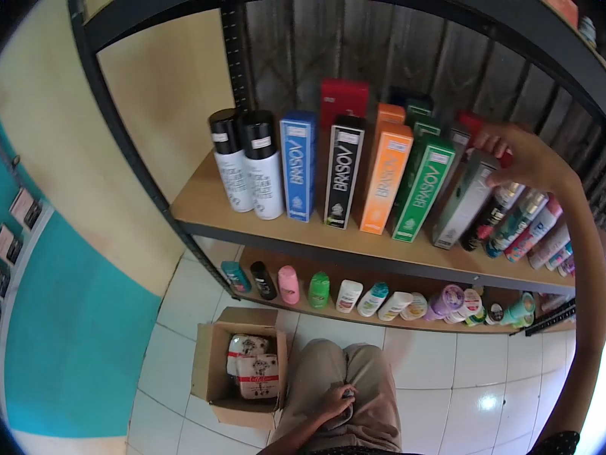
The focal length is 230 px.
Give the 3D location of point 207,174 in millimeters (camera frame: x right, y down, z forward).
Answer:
(-202, -113, 455)

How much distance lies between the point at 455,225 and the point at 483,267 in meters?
0.118

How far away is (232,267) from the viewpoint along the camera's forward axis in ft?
1.992

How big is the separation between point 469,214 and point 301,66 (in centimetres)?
66.8

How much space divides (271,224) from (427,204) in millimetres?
248

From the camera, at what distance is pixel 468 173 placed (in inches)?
9.69

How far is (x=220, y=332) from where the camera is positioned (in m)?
0.587

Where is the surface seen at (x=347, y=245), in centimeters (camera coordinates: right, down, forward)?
(7.5, 3.0, 38.8)

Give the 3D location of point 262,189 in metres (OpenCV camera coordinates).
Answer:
(-0.058, -0.054, 0.327)

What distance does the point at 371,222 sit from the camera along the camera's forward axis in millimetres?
348

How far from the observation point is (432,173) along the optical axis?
24.6cm

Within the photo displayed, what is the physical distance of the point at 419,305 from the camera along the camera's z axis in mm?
614

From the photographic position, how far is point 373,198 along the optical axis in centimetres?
31.2

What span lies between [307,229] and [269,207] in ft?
0.240

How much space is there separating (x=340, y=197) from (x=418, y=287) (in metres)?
0.488

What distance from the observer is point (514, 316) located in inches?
21.18

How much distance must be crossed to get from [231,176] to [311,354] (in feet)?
1.696

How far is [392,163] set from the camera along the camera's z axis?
0.261 meters
